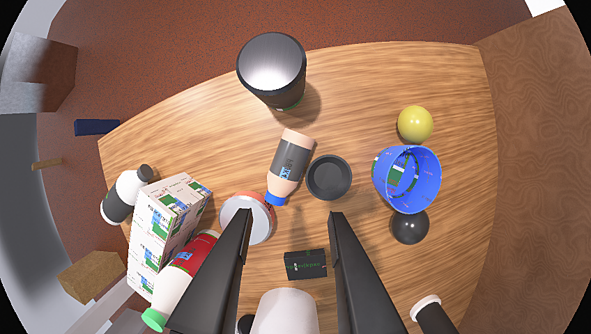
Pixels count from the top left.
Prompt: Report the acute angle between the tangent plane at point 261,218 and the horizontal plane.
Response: 0 deg

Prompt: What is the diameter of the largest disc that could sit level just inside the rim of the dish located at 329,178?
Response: 6.2cm

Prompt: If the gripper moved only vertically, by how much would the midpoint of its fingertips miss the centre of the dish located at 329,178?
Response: 4.8cm

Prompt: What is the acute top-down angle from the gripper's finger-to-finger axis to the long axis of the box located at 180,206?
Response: 60 deg

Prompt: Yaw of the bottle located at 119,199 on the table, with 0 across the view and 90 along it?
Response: 32 deg

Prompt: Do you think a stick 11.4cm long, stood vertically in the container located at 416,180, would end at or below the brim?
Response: Nope

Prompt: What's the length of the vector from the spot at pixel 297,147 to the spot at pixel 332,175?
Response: 7.8cm

